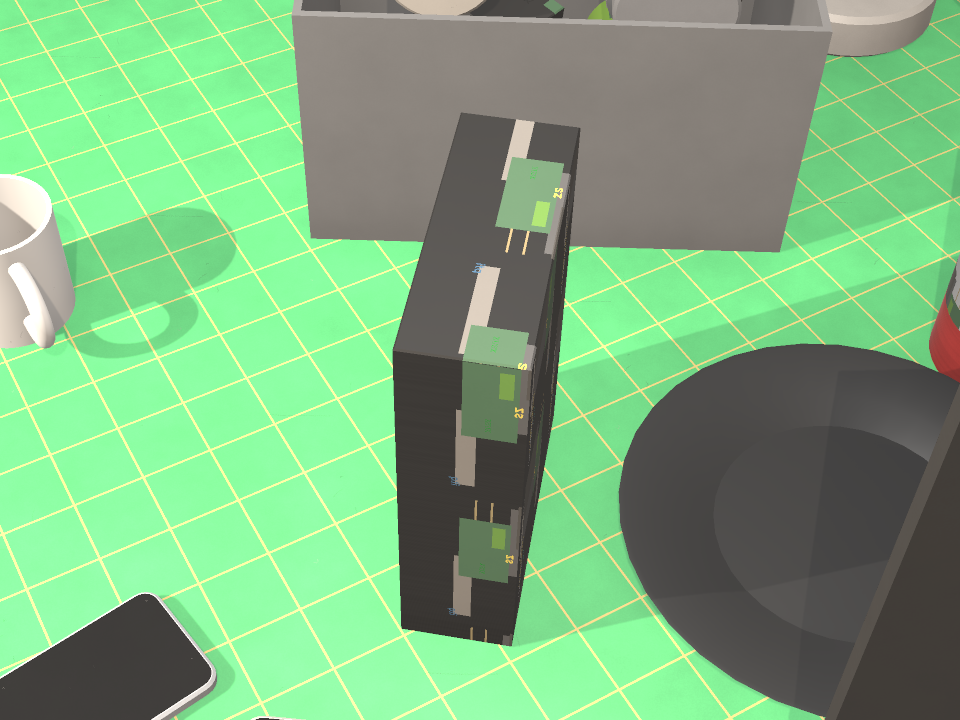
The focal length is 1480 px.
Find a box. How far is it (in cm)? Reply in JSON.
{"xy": [481, 374], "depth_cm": 60.1}
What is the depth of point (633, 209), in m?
0.92
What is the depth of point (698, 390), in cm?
85.0
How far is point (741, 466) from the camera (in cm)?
82.8
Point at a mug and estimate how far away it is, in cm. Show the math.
Position in the image: (31, 267)
Edges: (37, 184), (37, 344)
Apparent size = 344 − 184 = 160 px
Real size ≈ 9.5 cm
Distance from the camera = focal length × real size ÷ apparent size = 1480 × 9.5 ÷ 160 = 87.9 cm
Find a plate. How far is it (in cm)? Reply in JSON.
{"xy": [779, 505], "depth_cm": 81.1}
